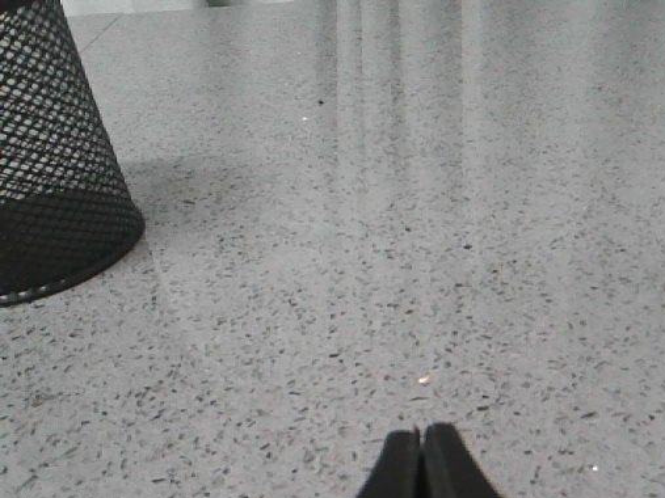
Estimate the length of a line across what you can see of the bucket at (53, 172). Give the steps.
Physical span ≈ 8.6 cm
Edges: (72, 37), (72, 287)
Apparent span = 287 − 37 = 250 px
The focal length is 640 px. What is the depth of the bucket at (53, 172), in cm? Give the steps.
Distance = focal length × physical span / apparent span = 640 × 8.6 / 250 = 22.0 cm
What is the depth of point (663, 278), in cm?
22.1
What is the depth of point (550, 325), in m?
0.204
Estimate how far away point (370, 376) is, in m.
0.190
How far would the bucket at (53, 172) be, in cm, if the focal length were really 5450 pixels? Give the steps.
Distance = focal length × physical span / apparent span = 5450 × 8.6 / 250 = 187.5 cm
